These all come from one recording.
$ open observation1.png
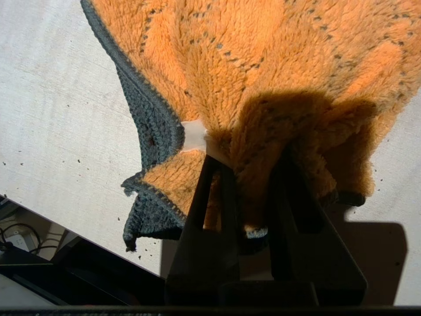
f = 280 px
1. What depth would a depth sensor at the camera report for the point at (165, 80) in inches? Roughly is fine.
5
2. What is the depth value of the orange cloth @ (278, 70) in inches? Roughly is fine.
4
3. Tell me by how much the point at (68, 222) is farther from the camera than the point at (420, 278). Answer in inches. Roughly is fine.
1
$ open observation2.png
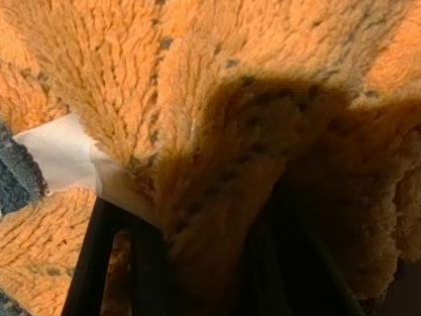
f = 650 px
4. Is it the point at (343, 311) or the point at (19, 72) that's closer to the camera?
point at (343, 311)
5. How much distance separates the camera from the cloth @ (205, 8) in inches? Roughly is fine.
4
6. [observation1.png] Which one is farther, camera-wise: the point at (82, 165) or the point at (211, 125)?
point at (82, 165)
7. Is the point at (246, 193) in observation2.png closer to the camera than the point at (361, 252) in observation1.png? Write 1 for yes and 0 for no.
1
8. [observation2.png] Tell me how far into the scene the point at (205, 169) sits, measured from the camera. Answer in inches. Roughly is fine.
4
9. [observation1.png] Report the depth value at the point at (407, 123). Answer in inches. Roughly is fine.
5
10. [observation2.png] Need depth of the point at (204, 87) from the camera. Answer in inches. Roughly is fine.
4
